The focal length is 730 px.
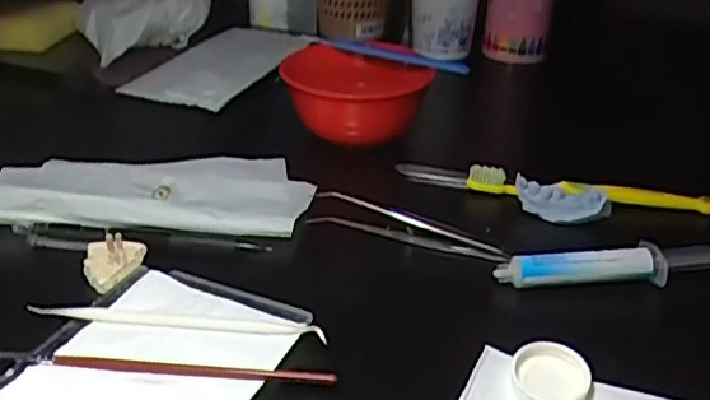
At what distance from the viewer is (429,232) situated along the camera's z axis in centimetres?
41.4

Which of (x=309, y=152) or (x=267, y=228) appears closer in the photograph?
(x=267, y=228)

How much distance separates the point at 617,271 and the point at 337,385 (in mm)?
165

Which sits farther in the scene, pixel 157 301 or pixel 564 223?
pixel 564 223

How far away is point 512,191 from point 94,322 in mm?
262

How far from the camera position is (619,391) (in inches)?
12.25

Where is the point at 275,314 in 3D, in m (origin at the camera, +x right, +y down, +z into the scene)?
(-0.039, 0.056, 0.359)

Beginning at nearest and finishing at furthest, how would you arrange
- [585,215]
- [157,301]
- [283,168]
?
1. [157,301]
2. [585,215]
3. [283,168]

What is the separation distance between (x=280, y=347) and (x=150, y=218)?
5.05 inches

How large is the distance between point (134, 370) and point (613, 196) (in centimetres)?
30.3

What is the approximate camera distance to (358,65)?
573 millimetres

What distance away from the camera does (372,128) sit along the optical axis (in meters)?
0.499

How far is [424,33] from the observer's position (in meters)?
0.720

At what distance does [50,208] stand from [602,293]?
0.313 m

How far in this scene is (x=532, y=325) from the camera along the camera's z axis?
0.390m

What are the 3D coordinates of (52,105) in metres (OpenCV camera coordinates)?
(-0.260, -0.082, 0.628)

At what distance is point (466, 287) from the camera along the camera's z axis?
1.342 ft

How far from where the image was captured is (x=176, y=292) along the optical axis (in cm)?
36.7

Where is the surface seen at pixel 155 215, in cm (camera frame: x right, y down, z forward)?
(-11.4, 0.9, 41.8)

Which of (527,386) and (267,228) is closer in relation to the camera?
(527,386)

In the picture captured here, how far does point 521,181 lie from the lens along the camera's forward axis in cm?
44.8

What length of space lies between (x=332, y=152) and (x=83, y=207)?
0.563 feet

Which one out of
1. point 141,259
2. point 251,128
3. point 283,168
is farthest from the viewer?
point 251,128
